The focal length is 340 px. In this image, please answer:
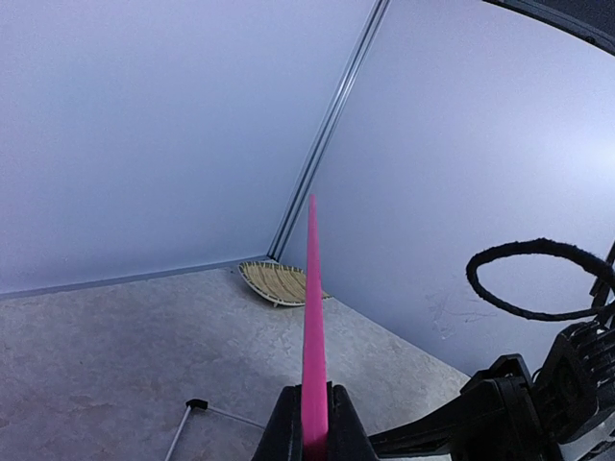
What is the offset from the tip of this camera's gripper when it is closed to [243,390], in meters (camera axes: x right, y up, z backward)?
(-0.090, -0.166, -0.327)

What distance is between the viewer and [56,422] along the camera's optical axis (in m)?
0.235

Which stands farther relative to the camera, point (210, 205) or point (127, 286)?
point (210, 205)

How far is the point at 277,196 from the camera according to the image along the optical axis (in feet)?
2.977

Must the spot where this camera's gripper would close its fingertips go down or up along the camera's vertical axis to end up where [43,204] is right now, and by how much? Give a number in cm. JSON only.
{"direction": "up", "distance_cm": 8.9}

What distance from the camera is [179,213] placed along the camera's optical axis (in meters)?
0.632

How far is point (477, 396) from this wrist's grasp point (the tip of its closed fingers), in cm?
10.1

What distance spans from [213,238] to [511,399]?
27.82 inches

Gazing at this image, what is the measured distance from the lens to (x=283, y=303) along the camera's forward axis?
66.6cm

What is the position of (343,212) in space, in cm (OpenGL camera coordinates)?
(9.6, 5.0, -93.2)

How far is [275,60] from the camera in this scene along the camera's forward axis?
2.120 ft

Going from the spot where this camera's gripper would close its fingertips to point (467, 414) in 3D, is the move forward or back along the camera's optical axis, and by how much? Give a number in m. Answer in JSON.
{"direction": "forward", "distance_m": 0.042}

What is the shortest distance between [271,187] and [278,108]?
216 millimetres

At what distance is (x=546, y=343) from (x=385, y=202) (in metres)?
0.565

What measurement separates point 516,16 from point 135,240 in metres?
1.041

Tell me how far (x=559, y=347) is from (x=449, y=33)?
0.912 m

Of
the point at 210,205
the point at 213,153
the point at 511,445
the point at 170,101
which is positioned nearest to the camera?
the point at 511,445

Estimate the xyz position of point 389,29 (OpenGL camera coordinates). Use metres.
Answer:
(0.230, 0.573, -0.830)

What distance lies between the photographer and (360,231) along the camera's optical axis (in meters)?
0.909

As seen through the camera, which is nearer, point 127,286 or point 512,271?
point 127,286

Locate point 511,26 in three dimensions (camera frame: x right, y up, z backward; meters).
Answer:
(0.527, 0.531, -0.658)

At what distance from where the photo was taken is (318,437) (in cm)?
6.8

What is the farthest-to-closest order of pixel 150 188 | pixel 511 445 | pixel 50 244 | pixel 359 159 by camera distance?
pixel 359 159 → pixel 150 188 → pixel 50 244 → pixel 511 445

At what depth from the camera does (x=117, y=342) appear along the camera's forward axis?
39.1cm

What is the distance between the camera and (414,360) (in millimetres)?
692

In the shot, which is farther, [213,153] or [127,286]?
[213,153]

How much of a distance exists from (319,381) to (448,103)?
853 millimetres
